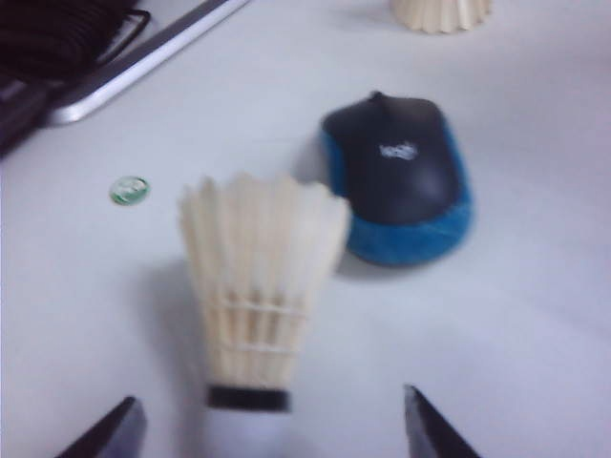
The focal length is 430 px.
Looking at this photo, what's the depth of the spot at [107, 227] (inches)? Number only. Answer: 8.2
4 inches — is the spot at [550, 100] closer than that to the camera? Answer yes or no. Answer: No
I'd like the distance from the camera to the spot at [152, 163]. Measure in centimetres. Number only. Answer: 23.1
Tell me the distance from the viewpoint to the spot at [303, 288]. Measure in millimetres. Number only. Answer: 136
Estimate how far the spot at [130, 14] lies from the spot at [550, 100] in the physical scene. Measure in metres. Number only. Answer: 0.290
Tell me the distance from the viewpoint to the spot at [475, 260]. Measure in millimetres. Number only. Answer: 174
